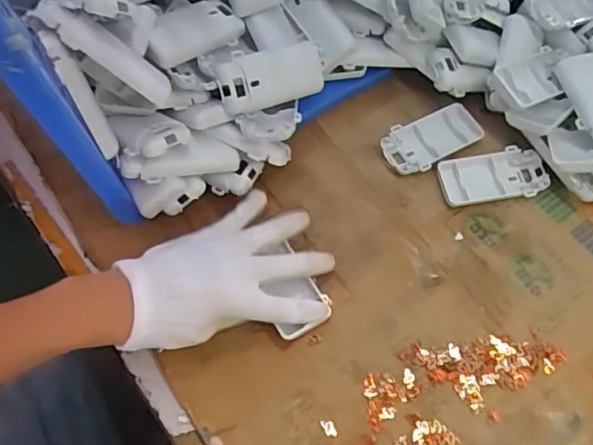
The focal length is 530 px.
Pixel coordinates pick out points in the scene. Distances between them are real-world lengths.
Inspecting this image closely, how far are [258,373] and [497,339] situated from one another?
0.628 ft

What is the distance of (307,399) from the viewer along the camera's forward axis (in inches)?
16.16

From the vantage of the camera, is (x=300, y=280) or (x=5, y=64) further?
(x=300, y=280)

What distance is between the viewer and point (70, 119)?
1.144 ft

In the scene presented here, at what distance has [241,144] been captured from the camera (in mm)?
441

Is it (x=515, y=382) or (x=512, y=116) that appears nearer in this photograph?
(x=515, y=382)

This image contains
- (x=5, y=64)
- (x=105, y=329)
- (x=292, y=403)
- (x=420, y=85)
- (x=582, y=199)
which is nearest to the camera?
(x=5, y=64)

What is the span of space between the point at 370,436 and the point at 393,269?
135 millimetres

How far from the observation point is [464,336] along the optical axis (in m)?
0.422

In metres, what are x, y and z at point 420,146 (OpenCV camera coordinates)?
(0.116, -0.072, 0.496)

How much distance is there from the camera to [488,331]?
0.424 meters

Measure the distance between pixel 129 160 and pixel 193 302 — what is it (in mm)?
123

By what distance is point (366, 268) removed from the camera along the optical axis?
0.455 metres

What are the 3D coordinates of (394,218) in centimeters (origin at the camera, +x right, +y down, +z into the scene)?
(8.7, -0.4, 47.0)

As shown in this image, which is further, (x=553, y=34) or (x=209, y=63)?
(x=553, y=34)

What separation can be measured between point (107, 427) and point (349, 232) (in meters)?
0.318

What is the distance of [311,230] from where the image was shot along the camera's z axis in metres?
0.469

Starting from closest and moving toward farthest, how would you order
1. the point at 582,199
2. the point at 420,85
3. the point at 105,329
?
the point at 105,329 → the point at 582,199 → the point at 420,85

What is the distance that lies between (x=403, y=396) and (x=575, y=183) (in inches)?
9.21

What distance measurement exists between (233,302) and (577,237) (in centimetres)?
30.2

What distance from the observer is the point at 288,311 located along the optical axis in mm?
408

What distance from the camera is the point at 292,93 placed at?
45.3cm

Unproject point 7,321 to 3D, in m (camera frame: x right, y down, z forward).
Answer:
(-0.195, 0.067, 0.371)
